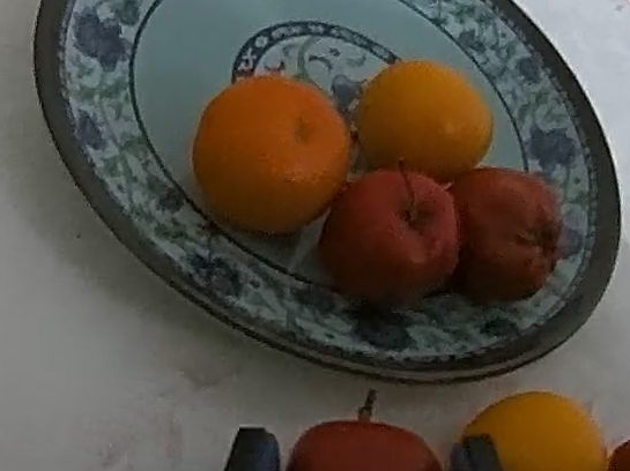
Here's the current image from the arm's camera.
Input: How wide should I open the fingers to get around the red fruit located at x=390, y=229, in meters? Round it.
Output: Just about 0.03m.
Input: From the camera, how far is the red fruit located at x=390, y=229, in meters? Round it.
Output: Somewhere near 0.15m.
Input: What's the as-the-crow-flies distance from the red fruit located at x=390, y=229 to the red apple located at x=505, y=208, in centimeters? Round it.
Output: Roughly 3cm in a straight line.
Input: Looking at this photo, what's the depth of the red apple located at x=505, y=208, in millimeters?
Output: It's 166mm away.
